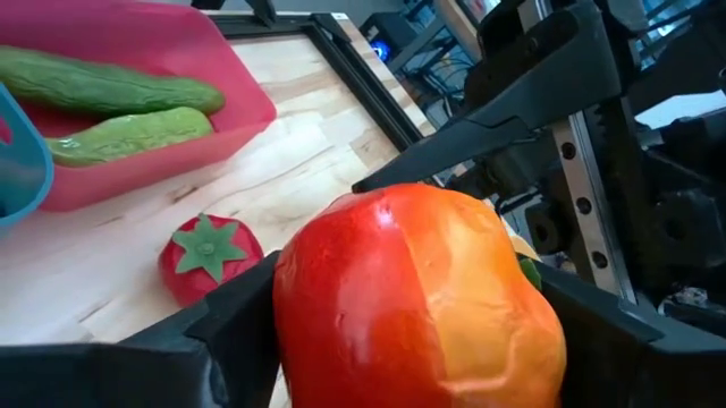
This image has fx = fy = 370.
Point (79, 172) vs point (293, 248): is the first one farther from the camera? yep
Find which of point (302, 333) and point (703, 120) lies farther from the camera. Point (703, 120) is the more distant one.
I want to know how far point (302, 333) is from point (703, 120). That's roughly 0.147 m.
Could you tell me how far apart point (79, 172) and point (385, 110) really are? They're about 0.479 m apart.
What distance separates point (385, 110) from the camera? About 0.613 m from the camera.
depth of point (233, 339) 0.068 m from the camera.
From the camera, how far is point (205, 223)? Looks like 0.237 m.
